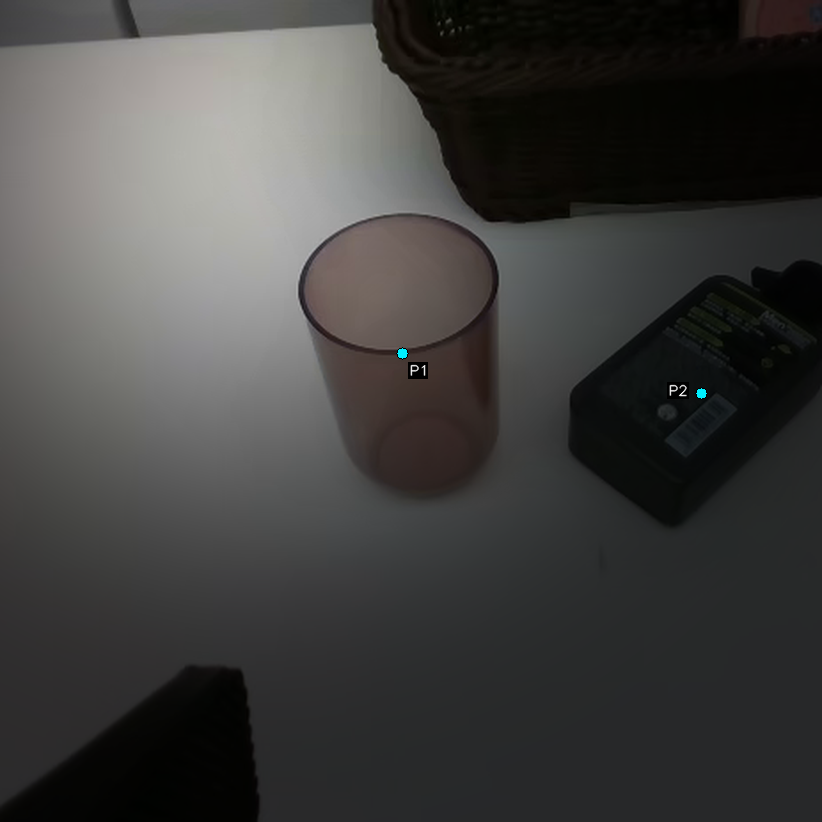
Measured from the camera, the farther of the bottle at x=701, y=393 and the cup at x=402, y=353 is the bottle.
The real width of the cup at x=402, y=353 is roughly 65 millimetres.
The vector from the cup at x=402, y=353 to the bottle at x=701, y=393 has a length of 132 millimetres.
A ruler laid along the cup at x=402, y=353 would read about 108 millimetres.
